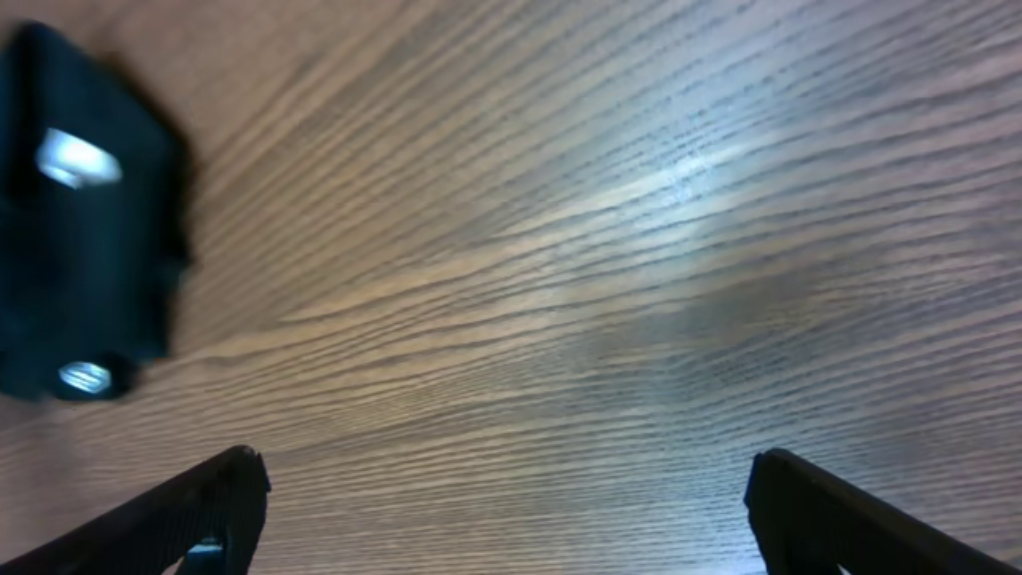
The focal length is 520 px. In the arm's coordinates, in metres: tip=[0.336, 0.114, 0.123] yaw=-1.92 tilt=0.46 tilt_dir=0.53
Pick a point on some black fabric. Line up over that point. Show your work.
Black fabric: at (93, 253)
Going straight down, the gripper lands at: (620, 327)
Error right in the picture ≈ -0.295 m
Error up in the picture ≈ 0.024 m
Picture right, in the arm's axes = (cos(yaw), sin(yaw)) = (cos(-1.92), sin(-1.92)) = (-0.342, -0.940)
Picture up, in the arm's axes = (-sin(yaw), cos(yaw)) = (0.940, -0.342)
Move = error right × picture right + error up × picture up = -0.295 × (-0.342, -0.940) + 0.024 × (0.940, -0.342) = (0.123, 0.269) m
Target = tip + move = (0.336, 0.114) + (0.123, 0.269) = (0.459, 0.383) m
Distance to move = √(0.123² + 0.269²) = 0.296 m
Lined up before moving (within 0.02 m)? 0.296 ≥ 0.02, so no
